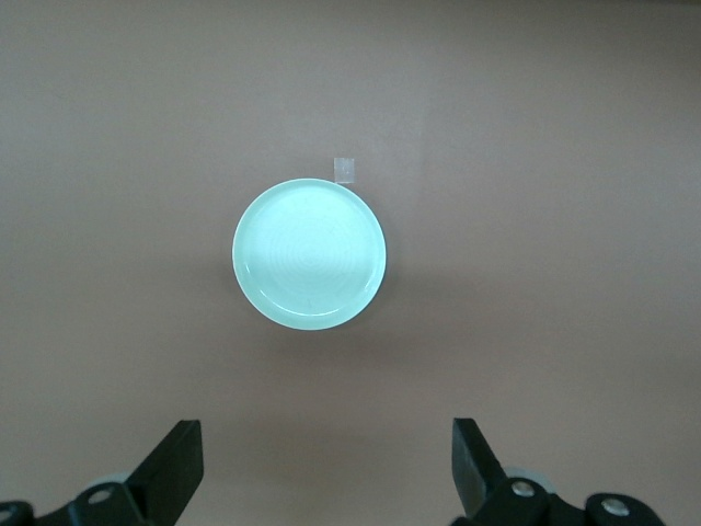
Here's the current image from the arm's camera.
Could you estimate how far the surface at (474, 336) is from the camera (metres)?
I'd say 0.548 m.
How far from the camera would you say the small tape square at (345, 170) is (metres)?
Approximately 0.515 m.
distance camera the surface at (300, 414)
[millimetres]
The surface at (300, 414) sits about 562 mm away.
